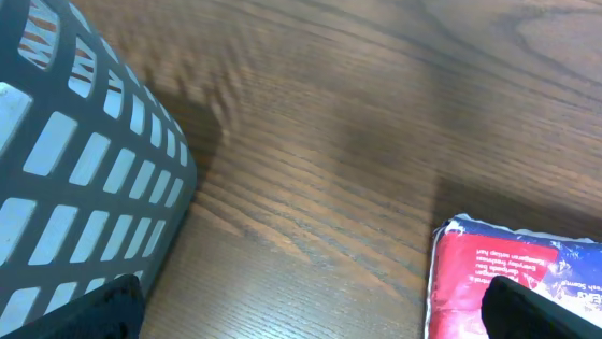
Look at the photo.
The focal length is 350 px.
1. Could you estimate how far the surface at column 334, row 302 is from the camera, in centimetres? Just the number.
26.5
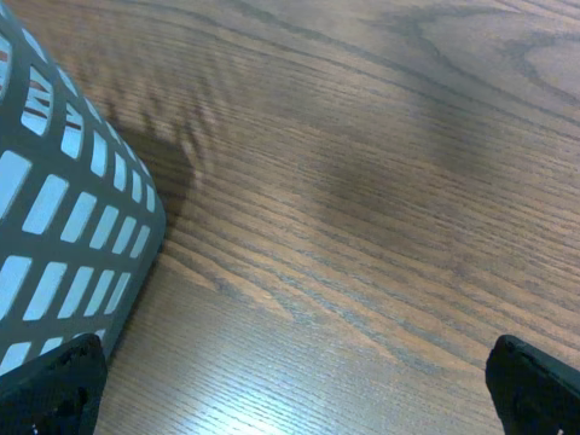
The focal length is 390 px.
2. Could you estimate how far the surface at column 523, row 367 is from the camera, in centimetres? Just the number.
8.0
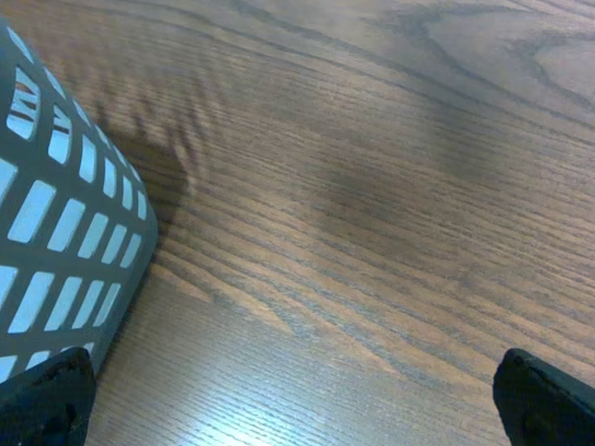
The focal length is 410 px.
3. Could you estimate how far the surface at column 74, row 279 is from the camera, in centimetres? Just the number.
19.4
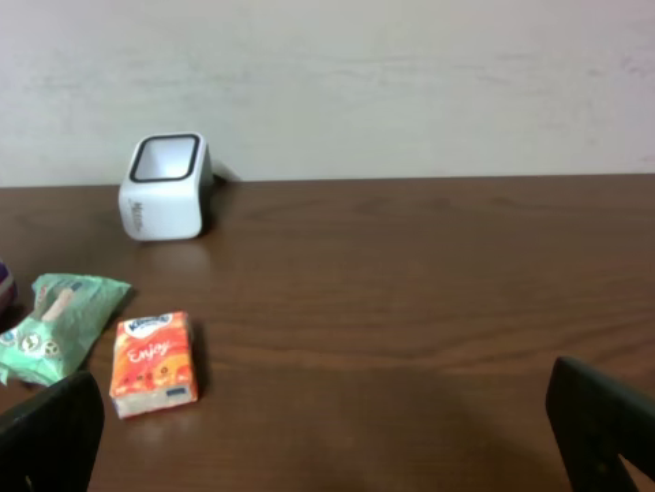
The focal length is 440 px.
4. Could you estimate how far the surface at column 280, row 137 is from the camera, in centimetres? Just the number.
59.2
